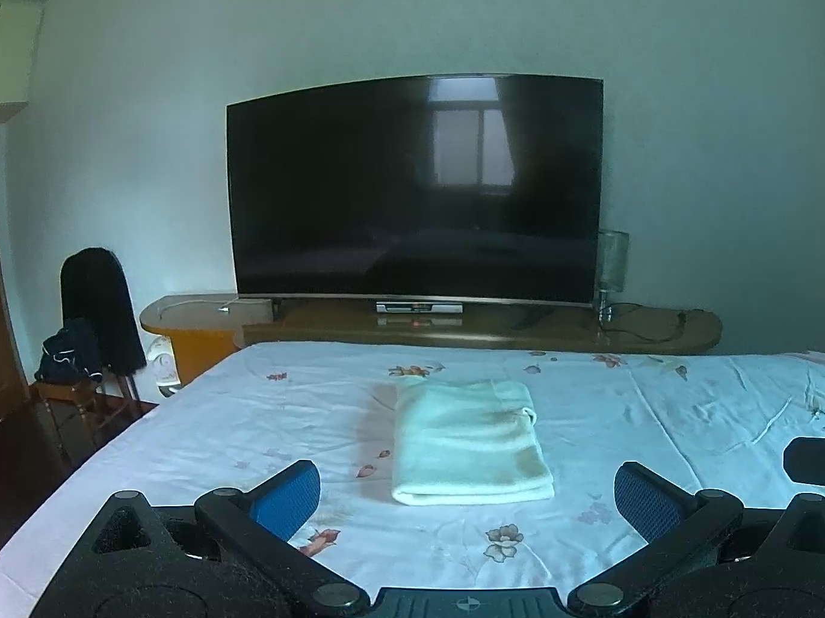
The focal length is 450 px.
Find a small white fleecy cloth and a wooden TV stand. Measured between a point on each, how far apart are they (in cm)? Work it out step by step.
Small white fleecy cloth: at (467, 445), depth ≈ 57.9 cm
Wooden TV stand: at (203, 330), depth ≈ 132.0 cm
Offset across the image ≈ 90.9 cm
Depth offset = 132.0 − 57.9 = 74.1 cm
Total distance = √(offset across the image² + depth offset²) = √(90.9² + 74.1²) = 117.3 cm
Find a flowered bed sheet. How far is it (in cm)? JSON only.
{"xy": [704, 420], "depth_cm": 67.1}
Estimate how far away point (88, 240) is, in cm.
163.4
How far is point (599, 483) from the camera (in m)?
0.533
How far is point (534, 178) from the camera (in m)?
1.191
